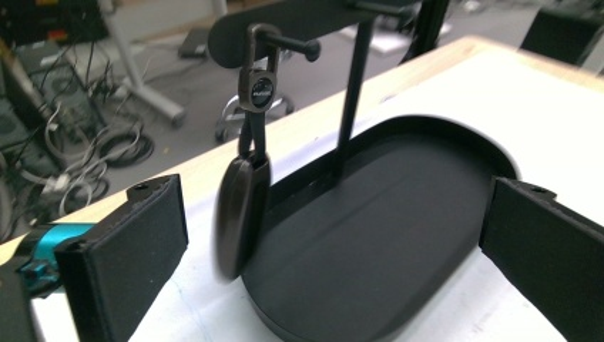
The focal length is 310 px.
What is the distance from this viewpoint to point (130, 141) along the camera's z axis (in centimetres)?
140.2

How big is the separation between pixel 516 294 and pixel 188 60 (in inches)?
84.26

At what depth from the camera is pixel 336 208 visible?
303 mm

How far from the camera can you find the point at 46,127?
1.217 m

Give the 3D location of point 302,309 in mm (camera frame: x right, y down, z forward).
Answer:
(0, 105, 234)

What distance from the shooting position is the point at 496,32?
2.191m

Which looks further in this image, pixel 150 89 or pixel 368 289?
pixel 150 89

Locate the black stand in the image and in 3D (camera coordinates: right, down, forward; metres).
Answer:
(371, 235), at (0.063, 0.059, 0.281)

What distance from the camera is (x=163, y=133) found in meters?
1.467

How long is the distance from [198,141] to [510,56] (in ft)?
3.988

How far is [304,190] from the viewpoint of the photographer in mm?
315

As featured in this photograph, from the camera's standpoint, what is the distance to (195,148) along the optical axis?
1385 millimetres

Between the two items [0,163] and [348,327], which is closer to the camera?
[348,327]

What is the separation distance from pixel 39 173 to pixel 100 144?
0.249 metres

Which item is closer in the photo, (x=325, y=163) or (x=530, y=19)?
(x=325, y=163)

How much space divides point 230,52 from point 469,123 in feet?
1.191

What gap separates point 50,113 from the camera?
1.279m

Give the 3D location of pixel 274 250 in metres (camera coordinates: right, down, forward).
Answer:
(-0.024, 0.069, 0.270)
